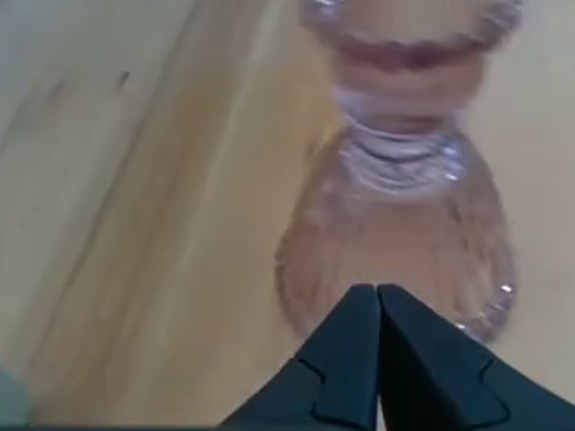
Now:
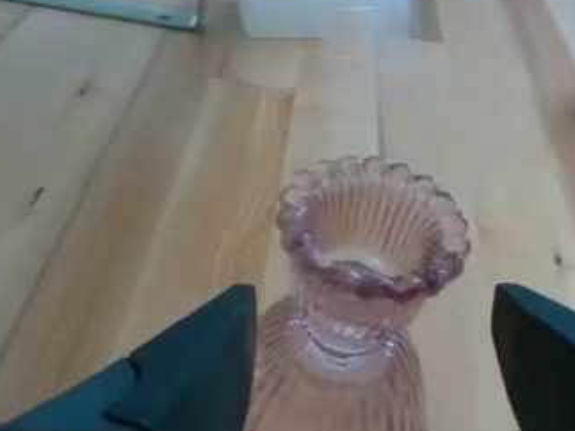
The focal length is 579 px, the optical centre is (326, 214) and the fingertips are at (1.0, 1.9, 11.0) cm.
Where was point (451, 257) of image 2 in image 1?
[504, 9]
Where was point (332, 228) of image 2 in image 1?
[377, 16]
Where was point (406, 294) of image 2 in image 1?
[463, 51]
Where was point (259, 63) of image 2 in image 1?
out of view
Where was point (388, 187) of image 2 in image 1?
out of view
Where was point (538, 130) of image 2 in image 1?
out of view
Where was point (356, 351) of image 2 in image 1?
[419, 152]
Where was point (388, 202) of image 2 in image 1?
out of view
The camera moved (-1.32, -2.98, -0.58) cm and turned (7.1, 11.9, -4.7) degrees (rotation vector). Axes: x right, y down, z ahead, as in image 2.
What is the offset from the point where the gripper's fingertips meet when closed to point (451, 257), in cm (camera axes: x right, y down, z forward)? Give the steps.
Match in image 1: (504, 9)
Lens distortion: small
Without the rotation = (504, 9) rotated by (-7.1, -11.9, 4.7) degrees = (387, 103)
Shift in y = 103 - 257 = -154 px
Pixels from centre = 103 - 214 = -111 px
Depth = (focal length * move down - pixels from centre * move ahead) / shift = (579 * (-2.98) - (-111) * (-0.58)) / (-154) = (-1725.42 - 64.38) / (-154) = -1789.8 / (-154) = 11.6 cm
Right of the camera = (x - centre x) * depth / focal length = (451 - 326) * 11.6 / 579 = 2.5 cm
Down from the camera = (y - centre y) * depth / focal length = (257 - 214) * 11.6 / 579 = 0.9 cm
From the fingertips = (right, down, depth) - fingertips = (2.5, 0.9, 11.6) - (1.0, 1.9, 11.0) = (1.5, -1.0, 0.6) cm
Is that point where the fingertips would close? maybe
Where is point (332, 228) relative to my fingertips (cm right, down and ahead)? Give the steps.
Match in image 1: (377, 16)
Lens distortion: small
Without the rotation = (377, 16) rotated by (-7.1, -11.9, 4.7) degrees = (269, 93)
Shift in y = 93 - 228 = -135 px
Pixels from centre = 93 - 214 = -121 px
Depth = (focal length * move down - pixels from centre * move ahead) / shift = (579 * (-2.98) - (-121) * (-0.58)) / (-135) = (-1725.42 - 70.18) / (-135) = -1795.6 / (-135) = 13.3 cm
Right of the camera = (x - centre x) * depth / focal length = (332 - 326) * 13.3 / 579 = 0.1 cm
Down from the camera = (y - centre y) * depth / focal length = (228 - 214) * 13.3 / 579 = 0.3 cm
From the fingertips = (right, down, depth) - fingertips = (0.1, 0.3, 13.3) - (1.0, 1.9, 11.0) = (-0.9, -1.6, 2.3) cm
Is that point where the fingertips would close? no
